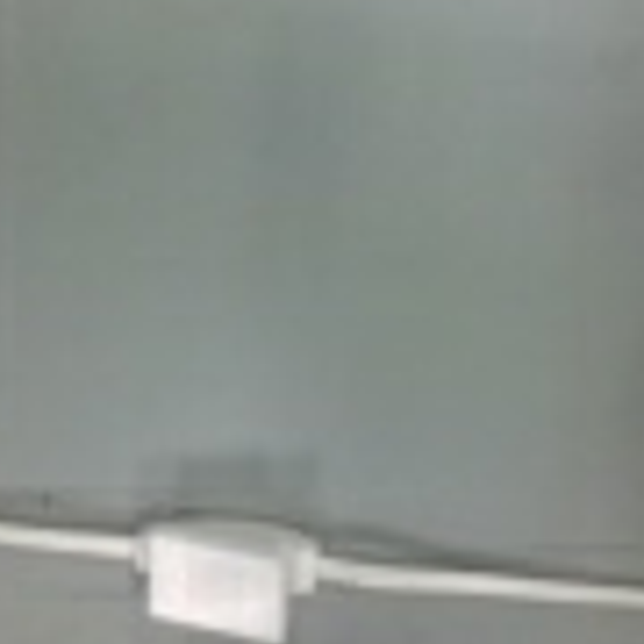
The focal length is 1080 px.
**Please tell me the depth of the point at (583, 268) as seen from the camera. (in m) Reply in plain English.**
It's roughly 0.328 m from the lens.

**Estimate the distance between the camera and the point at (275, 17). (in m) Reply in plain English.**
Estimated at 0.310 m.

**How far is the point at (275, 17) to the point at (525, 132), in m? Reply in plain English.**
Roughly 0.080 m in a straight line.

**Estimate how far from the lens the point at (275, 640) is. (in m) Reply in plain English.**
Somewhere near 0.339 m.

